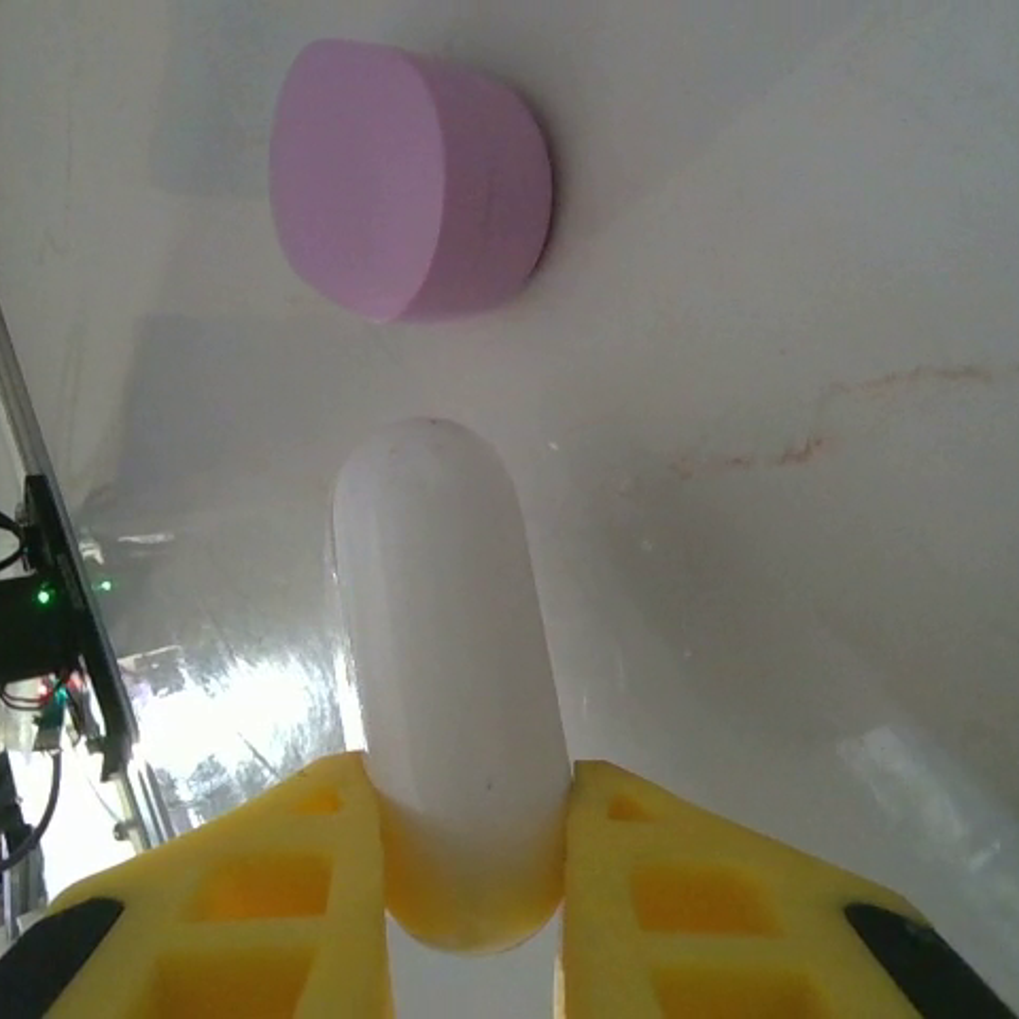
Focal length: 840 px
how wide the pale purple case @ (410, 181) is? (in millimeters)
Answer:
~37 millimeters
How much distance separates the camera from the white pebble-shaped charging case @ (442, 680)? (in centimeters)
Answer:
~8.0 centimeters
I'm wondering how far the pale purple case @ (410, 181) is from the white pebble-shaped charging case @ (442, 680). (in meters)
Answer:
~0.073 meters
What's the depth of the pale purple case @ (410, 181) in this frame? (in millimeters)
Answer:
~117 millimeters
